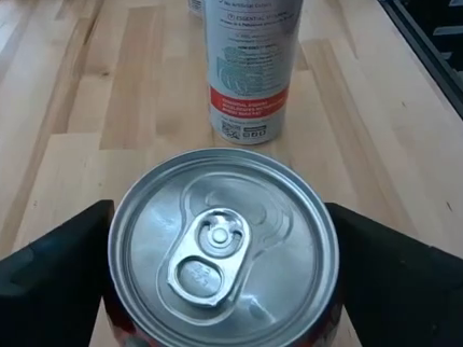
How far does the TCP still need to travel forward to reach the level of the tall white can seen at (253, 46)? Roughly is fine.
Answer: Approx. 11 centimetres.
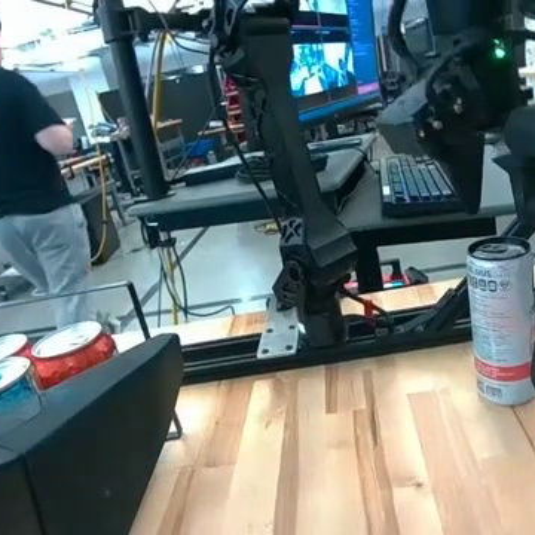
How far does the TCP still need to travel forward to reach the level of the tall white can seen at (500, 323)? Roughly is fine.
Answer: Approx. 29 centimetres.
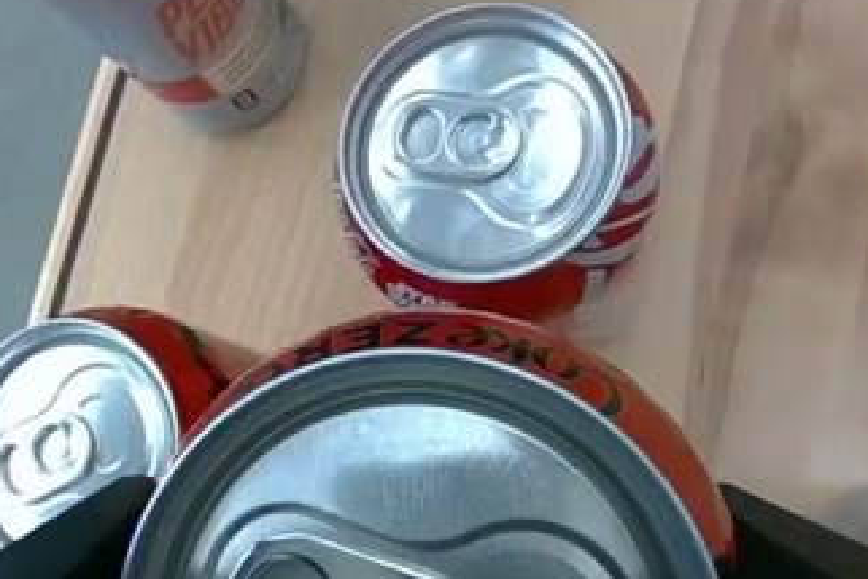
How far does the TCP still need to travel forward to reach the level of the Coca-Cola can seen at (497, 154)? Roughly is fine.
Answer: Approx. 7 centimetres.
